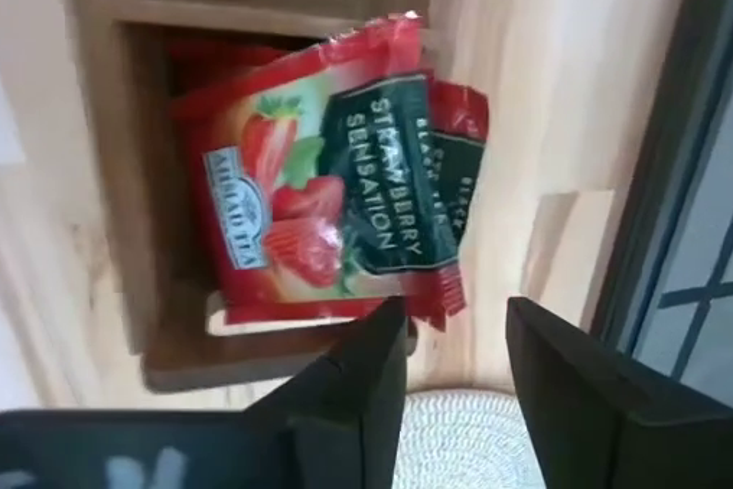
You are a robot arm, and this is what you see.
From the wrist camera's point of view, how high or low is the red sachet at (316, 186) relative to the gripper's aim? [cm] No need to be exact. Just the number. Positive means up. +3
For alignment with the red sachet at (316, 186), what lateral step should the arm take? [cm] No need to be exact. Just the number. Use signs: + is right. -3
